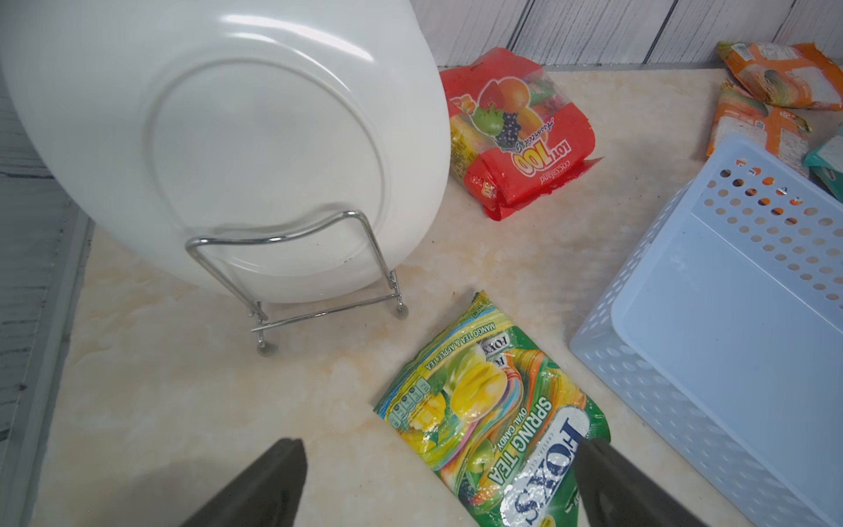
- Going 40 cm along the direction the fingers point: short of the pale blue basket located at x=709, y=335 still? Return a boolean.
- false
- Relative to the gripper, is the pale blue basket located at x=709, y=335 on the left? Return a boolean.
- false
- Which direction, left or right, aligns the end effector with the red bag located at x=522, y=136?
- right
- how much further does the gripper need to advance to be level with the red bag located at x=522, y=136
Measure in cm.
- roughly 25.6 cm
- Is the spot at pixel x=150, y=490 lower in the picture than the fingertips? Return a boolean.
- true
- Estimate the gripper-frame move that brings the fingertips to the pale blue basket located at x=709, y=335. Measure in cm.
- 27.4 cm to the right / 9.0 cm down / 17.1 cm forward
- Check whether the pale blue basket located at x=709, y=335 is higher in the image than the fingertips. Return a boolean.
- true
